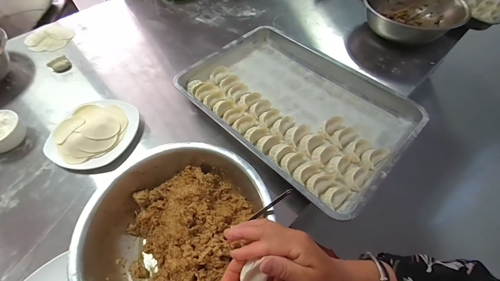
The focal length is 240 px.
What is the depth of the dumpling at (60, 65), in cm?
66.9
